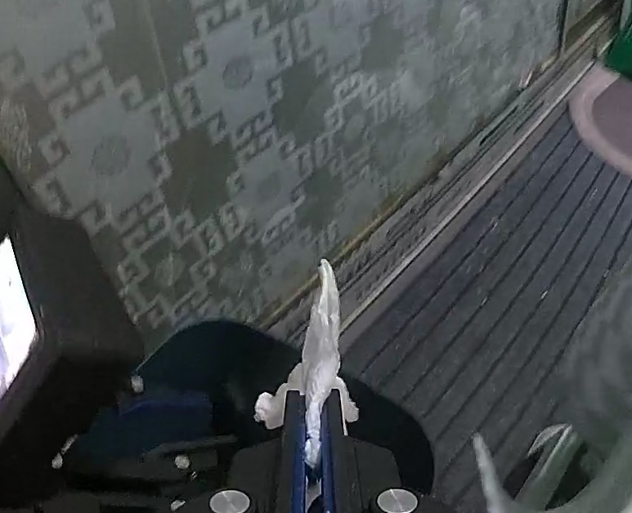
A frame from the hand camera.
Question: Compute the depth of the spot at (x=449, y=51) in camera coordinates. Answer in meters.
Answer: 0.544

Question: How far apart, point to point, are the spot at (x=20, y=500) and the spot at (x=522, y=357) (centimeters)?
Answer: 61.9

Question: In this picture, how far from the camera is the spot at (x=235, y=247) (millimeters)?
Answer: 437

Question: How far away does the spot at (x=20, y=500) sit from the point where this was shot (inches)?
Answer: 5.0

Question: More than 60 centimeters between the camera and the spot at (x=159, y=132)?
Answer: no

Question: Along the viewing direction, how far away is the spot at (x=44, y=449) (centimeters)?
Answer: 12.4

